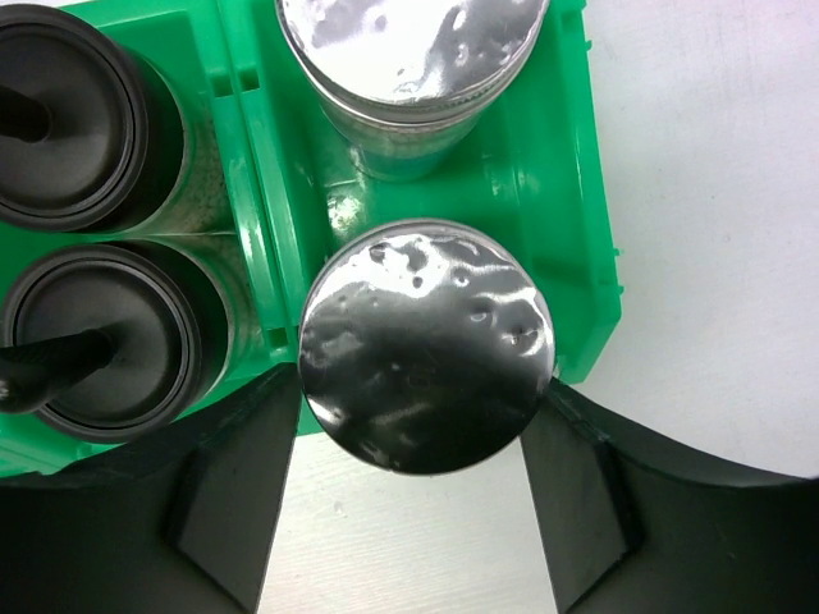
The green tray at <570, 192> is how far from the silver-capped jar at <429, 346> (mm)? 108 millimeters
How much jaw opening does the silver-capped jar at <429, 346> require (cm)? 5.5 centimeters
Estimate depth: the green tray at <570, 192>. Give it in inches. 7.3 inches
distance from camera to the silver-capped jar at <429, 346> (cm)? 10.8 centimeters
